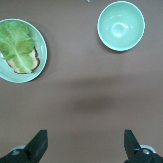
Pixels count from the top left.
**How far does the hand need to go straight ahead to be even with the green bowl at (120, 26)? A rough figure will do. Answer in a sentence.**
Along the tool axis, the green bowl at (120, 26) sits beyond the tool tip by 27 cm.

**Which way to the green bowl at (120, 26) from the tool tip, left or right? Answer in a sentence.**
From the hand's current position, the green bowl at (120, 26) is to the right.

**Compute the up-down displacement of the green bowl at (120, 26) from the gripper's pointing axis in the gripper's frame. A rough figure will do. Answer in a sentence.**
In the gripper's frame, the green bowl at (120, 26) sits relative to its pointing line, up or down, at 22 cm up.

